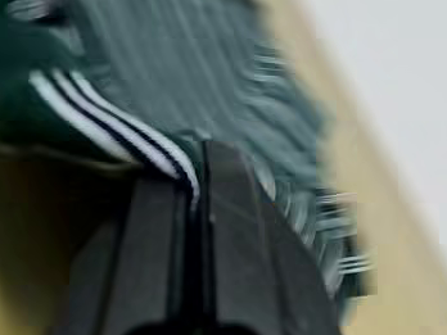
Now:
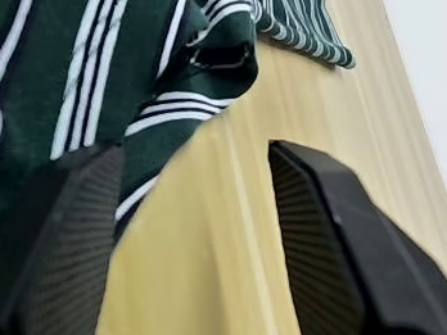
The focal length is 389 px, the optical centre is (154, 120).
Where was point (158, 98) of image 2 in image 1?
moved
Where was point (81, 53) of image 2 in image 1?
moved
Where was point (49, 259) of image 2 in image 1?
on the gripper
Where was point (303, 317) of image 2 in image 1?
on the gripper
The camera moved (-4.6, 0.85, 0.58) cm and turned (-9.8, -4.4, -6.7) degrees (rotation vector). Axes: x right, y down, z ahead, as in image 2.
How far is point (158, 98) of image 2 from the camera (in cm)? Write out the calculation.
Match in image 1: it moved, so can't triangulate
Depth ≈ 13.1 cm
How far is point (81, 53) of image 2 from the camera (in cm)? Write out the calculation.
Match in image 1: it moved, so can't triangulate
Depth ≈ 11.0 cm
